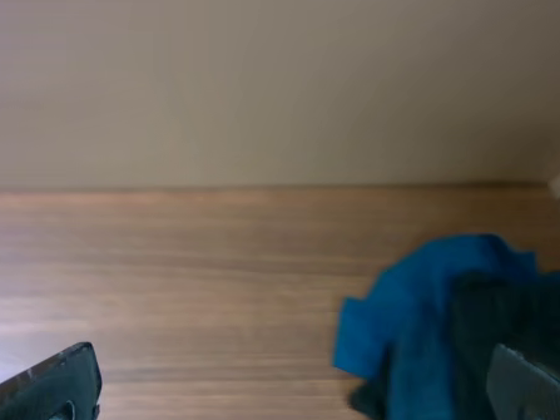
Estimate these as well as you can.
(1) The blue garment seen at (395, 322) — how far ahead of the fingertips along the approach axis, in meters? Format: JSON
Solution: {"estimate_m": 0.284}
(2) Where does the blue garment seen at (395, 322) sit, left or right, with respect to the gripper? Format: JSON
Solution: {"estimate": "right"}
